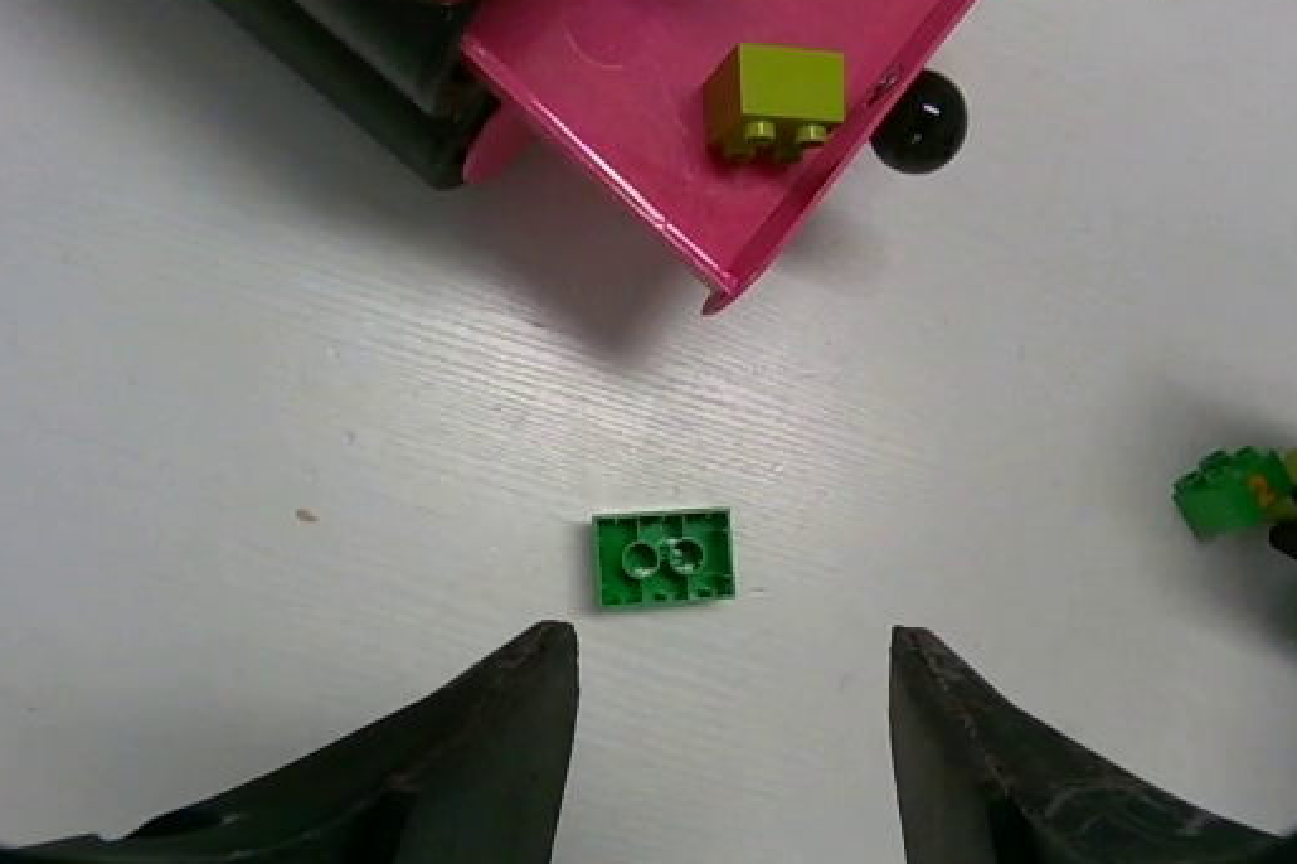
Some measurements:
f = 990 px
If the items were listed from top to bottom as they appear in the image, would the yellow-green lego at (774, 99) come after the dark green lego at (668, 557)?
no
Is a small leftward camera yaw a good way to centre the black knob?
no
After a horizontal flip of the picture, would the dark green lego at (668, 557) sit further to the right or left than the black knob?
right
